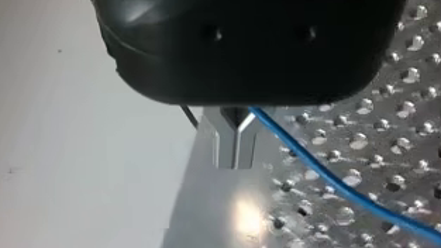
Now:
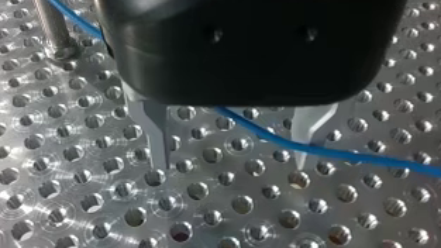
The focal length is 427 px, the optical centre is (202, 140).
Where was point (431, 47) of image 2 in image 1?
out of view
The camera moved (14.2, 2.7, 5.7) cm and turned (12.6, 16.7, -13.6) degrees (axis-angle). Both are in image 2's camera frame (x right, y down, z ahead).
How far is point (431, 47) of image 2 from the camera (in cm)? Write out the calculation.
In image 1: out of view, so can't triangulate
Depth by eye ≈ 24.3 cm
